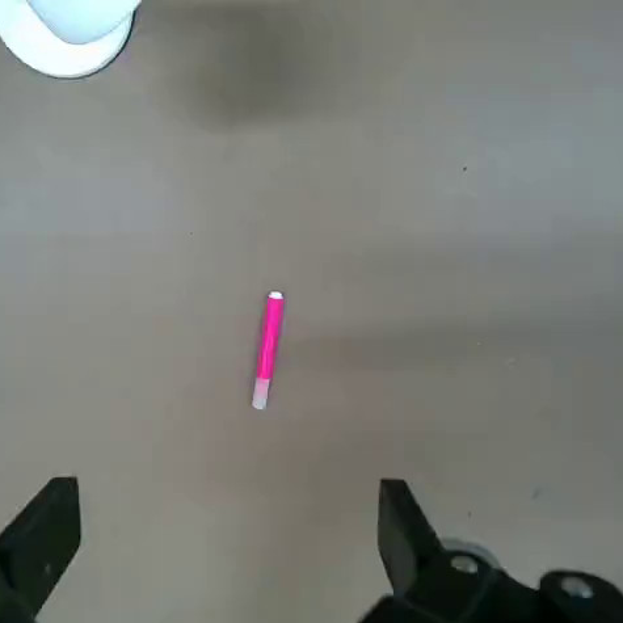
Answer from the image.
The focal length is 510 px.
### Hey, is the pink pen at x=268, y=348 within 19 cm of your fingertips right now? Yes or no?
No.

